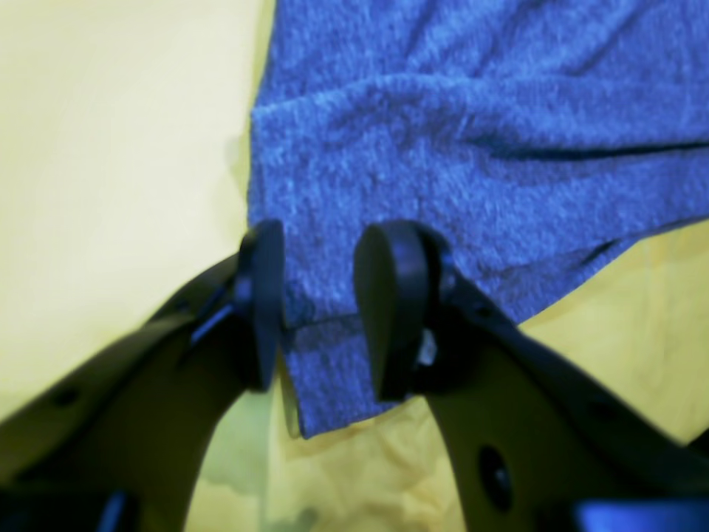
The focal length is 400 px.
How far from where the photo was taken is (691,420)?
28.4 centimetres

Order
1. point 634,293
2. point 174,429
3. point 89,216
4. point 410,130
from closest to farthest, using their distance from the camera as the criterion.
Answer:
point 174,429 → point 89,216 → point 410,130 → point 634,293

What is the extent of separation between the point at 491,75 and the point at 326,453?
220 mm

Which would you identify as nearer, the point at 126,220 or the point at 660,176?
the point at 126,220

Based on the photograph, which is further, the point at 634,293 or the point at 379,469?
the point at 634,293

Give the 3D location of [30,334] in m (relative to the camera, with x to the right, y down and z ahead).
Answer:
(-0.111, 0.023, 0.133)

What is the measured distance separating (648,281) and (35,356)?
0.343m

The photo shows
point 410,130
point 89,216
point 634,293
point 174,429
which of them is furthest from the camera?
point 634,293

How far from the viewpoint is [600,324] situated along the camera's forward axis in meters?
0.259

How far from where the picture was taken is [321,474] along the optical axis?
0.181m

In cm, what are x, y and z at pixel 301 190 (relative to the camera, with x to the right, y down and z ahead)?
(-2.3, -3.3, 17.6)

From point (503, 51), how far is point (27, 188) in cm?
24.1

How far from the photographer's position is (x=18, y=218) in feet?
0.435

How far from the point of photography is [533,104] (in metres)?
0.231

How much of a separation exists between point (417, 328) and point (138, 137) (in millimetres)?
128

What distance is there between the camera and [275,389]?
0.571 ft

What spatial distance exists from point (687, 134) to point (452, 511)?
11.20 inches

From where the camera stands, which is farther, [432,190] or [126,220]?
[432,190]

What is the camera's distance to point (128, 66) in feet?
0.481

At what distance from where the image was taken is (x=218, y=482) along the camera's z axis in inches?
6.43

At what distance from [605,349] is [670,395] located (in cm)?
6.9

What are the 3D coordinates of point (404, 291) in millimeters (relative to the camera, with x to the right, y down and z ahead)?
(10, 5, 85)

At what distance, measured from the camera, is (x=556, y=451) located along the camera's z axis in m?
0.061
